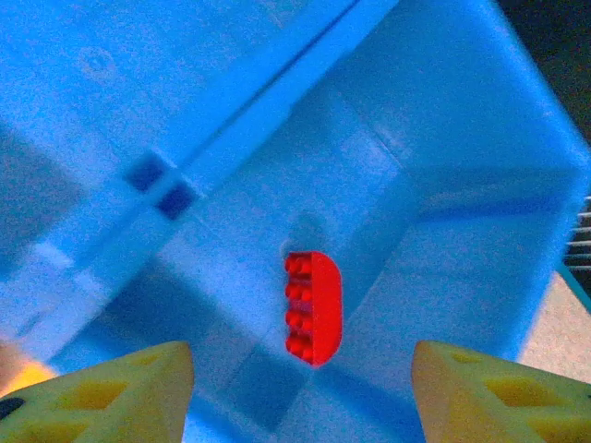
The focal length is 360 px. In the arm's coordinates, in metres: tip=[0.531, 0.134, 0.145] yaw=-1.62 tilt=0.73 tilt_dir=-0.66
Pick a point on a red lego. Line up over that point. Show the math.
Red lego: pixel (312, 290)
Going straight down, the gripper lands at: (200, 312)
Offset right in the picture: about 0.056 m
Offset up in the picture: about 0.012 m
Picture right, in the arm's axes = (cos(yaw), sin(yaw)) = (cos(-1.62), sin(-1.62)) = (-0.049, -0.999)
Picture up, in the arm's axes = (-sin(yaw), cos(yaw)) = (0.999, -0.049)
Move = offset right * picture right + offset up * picture up = 0.056 * (-0.049, -0.999) + 0.012 * (0.999, -0.049) = (0.009, -0.057) m
Goal = tip + move = (0.531, 0.134) + (0.009, -0.057) = (0.540, 0.077) m
Length of the move = sqrt(0.009^2 + (-0.057)^2) = 0.058 m
Lined up already (within 0.02 m)? 0.058 >= 0.02, so no
